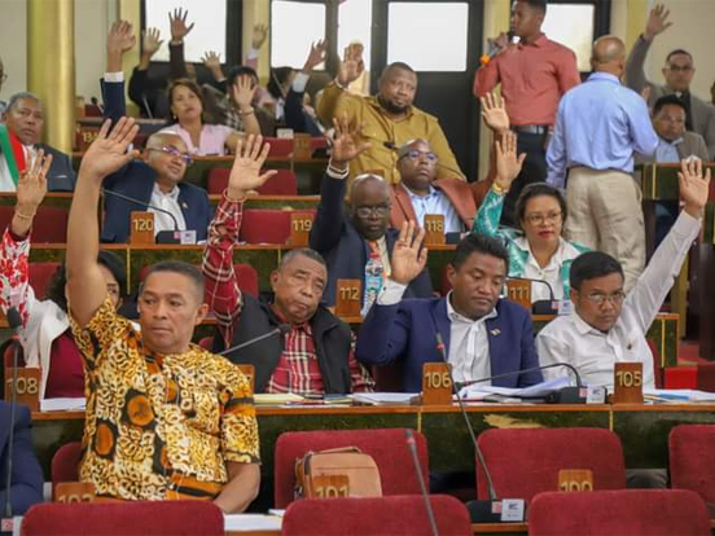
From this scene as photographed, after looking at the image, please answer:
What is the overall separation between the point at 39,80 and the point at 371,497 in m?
7.57

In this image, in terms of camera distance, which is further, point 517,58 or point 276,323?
point 517,58

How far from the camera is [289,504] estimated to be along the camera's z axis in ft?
16.2

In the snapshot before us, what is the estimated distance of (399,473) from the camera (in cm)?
565

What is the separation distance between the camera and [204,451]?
542 cm

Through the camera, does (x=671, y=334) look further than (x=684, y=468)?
Yes

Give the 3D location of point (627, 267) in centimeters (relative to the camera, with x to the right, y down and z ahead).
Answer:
(111, 0, 1009)

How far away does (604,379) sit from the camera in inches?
281

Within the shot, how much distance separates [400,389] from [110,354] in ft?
5.92

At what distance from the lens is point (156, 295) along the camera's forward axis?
550cm

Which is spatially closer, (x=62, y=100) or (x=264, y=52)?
(x=62, y=100)

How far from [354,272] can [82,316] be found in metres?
3.34

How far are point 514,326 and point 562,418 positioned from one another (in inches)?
34.6

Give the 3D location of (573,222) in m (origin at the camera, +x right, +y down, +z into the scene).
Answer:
(0.91, -0.19, 10.44)

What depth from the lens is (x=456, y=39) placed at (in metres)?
18.3

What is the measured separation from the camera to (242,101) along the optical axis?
42.2ft

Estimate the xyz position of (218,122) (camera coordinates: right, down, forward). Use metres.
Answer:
(-0.76, -0.80, 13.45)

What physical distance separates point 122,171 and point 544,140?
2.33 metres

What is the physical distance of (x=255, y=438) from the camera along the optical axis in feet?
18.2

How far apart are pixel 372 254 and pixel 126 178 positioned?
1.68 m

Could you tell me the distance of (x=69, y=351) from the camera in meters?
6.75

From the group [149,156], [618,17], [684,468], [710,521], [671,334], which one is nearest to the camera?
[710,521]

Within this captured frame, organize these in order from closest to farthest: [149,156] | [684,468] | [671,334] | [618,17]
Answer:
1. [684,468]
2. [671,334]
3. [149,156]
4. [618,17]
